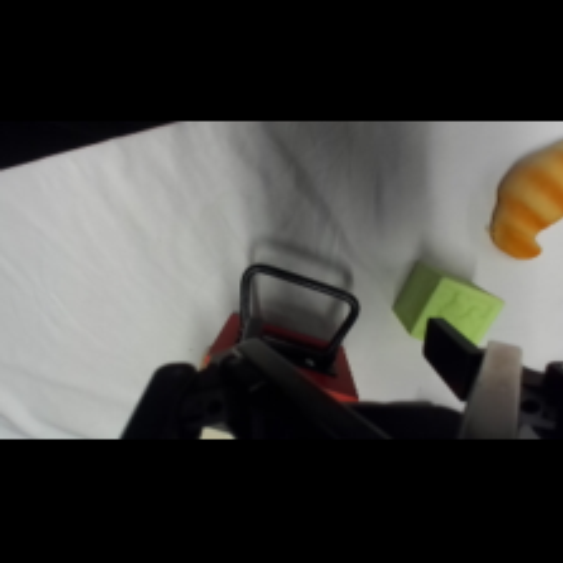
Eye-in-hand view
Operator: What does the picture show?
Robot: A gripper's black fingers are over a white cloth with a red object that has a black loop handle, a green block and an orange, croissant-like item.
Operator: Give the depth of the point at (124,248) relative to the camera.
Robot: around 11.9 inches
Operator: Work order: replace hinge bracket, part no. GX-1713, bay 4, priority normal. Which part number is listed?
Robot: The part number listed is GX-1713.
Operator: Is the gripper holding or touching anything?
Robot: One of its fingers overlaps the red object with the black loop in view, but it's unclear whether they are touching.
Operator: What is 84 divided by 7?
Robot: It's 12.
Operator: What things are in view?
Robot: In view are a green block, an orange croissant-like item, a red object with a black loop, a white cloth and parts of a gripper.
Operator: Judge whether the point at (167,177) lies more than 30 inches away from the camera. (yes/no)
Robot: no
